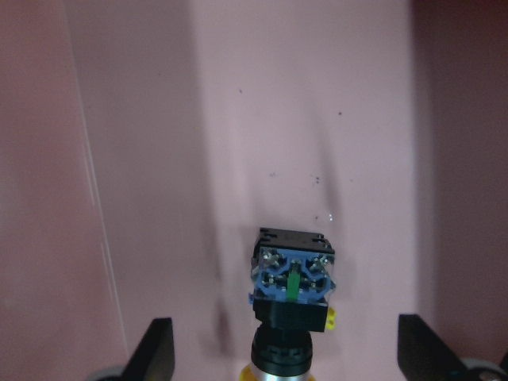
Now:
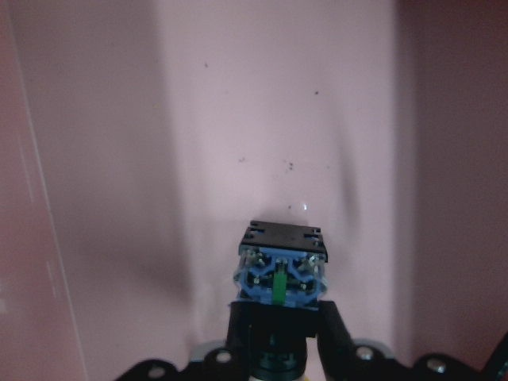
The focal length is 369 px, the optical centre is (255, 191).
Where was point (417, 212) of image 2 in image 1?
[436, 221]
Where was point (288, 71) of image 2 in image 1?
[314, 94]
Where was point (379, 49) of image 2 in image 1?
[397, 73]
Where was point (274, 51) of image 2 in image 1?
[301, 77]
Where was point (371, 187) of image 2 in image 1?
[392, 199]
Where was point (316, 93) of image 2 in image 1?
[339, 113]
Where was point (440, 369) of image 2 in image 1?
on the gripper
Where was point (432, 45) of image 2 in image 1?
[447, 68]
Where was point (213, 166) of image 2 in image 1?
[247, 180]
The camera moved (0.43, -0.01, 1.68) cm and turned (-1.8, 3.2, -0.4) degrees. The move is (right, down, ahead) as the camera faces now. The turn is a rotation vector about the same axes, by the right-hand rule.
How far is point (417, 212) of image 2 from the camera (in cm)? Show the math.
Match in image 1: (436, 221)
Lens distortion: small
With the camera's turn undone = (436, 221) rotated by (1.8, -3.2, 0.4) degrees = (411, 210)
Disparity in x = 411 - 417 = -6 px, too small to triangulate
Depth by eye ~ 17.0 cm
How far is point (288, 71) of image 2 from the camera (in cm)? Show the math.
Match in image 1: (314, 94)
Lens distortion: small
With the camera's turn undone = (314, 94) rotated by (1.8, -3.2, 0.4) degrees = (294, 83)
Disparity in y = 83 - 71 = 12 px
Pixels from centre = 83 - 191 = -108 px
Depth = (focal length * move down - pixels from centre * move ahead) / disparity = (369 * (-0.01) - (-108) * 1.68) / 12 = (-3.69 - (-181.44)) / 12 = 177.75 / 12 = 14.8 cm
